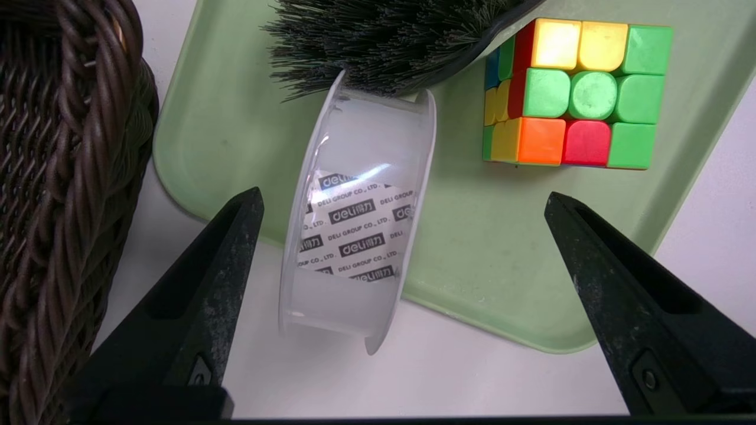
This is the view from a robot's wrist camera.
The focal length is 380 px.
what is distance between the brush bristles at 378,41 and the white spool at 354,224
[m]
About 0.068 metres
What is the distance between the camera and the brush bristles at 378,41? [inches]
About 5.3 inches
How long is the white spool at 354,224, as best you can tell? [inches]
About 3.2 inches
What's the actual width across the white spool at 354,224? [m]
About 0.036 metres
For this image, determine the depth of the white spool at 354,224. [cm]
About 11.3 centimetres
